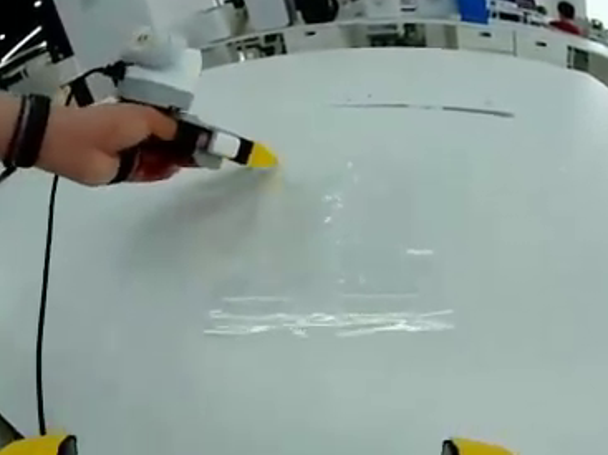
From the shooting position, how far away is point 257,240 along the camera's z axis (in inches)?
11.77

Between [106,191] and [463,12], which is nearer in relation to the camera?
[106,191]

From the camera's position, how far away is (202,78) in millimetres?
1045

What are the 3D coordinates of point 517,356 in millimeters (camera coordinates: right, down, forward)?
(133, 72, 174)

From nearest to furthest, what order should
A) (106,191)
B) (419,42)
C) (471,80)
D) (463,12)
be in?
(106,191) → (471,80) → (463,12) → (419,42)

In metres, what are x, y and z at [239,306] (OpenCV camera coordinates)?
(-0.045, 0.056, 0.240)

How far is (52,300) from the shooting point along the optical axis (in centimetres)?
27.9

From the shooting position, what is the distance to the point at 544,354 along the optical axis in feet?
0.557

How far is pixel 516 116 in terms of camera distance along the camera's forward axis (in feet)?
1.492

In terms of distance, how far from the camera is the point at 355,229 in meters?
0.292

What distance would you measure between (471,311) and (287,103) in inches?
19.88

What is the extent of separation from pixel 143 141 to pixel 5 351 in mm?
246

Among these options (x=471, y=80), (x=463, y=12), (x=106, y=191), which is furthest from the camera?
(x=463, y=12)

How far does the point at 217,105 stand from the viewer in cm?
69.7

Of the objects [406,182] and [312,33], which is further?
[312,33]

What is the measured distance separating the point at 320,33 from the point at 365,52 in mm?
1346

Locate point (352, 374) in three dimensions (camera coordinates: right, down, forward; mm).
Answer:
(29, 83, 187)

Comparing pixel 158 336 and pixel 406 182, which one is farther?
pixel 406 182

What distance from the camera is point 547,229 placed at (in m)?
0.256

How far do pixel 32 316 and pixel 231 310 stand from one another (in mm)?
220

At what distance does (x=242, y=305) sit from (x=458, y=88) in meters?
0.572

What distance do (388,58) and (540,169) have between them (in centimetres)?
63.7

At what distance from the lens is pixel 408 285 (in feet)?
0.767
